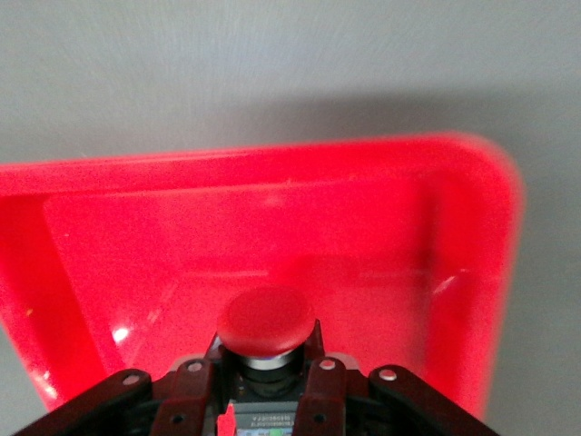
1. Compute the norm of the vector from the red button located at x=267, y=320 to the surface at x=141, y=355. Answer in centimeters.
15.1 cm
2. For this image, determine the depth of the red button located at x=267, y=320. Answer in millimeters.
131 mm
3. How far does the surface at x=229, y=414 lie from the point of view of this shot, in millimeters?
187 mm
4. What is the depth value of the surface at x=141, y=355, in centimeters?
23.7 cm
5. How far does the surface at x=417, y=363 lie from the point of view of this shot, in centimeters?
22.5 cm
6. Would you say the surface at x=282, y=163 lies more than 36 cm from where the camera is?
no
